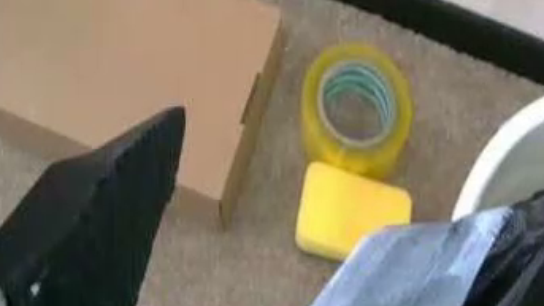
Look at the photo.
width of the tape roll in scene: 12 centimetres.
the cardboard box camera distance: 52 centimetres.
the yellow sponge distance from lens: 52 centimetres.
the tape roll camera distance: 58 centimetres.
